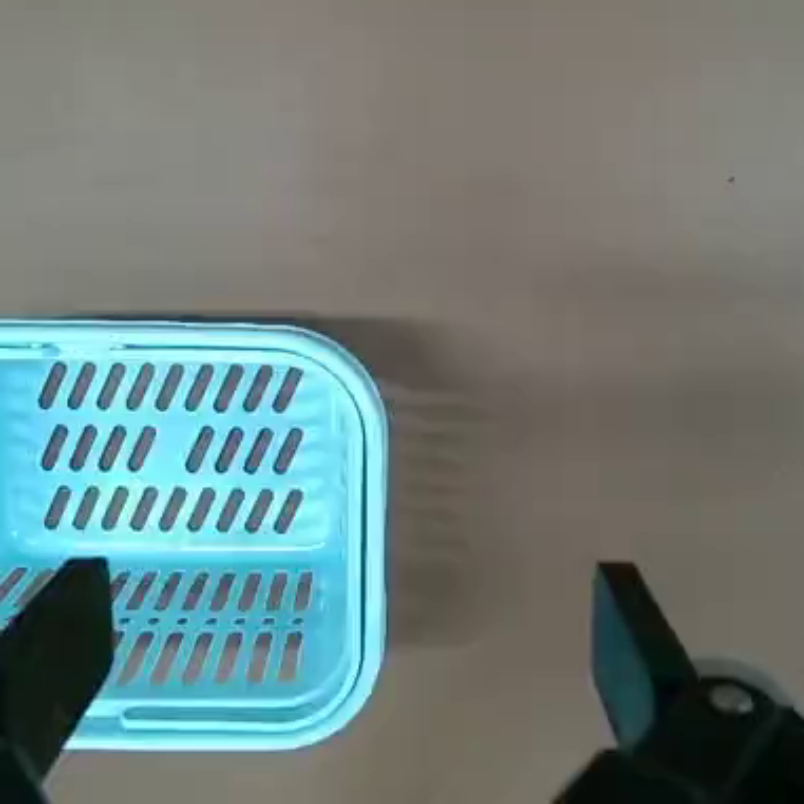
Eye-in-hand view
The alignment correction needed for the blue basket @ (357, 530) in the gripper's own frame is 0.019 meters to the left and 0.103 meters down.
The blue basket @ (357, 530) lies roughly 0.290 meters from the fingertips.
